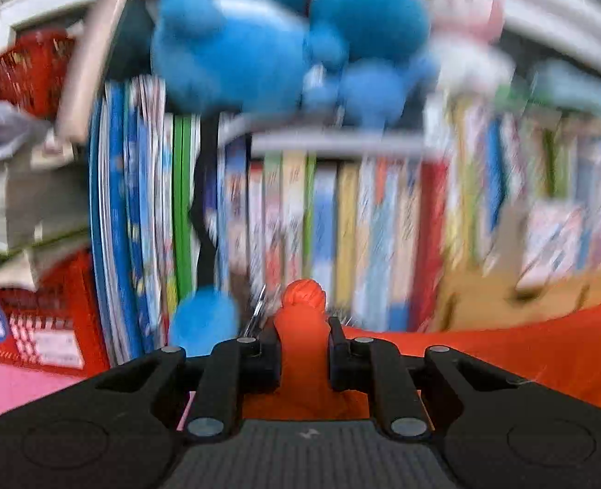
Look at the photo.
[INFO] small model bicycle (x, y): not in the image
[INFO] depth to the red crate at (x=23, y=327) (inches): 11
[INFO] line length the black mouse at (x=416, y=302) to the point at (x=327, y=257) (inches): black mouse not found
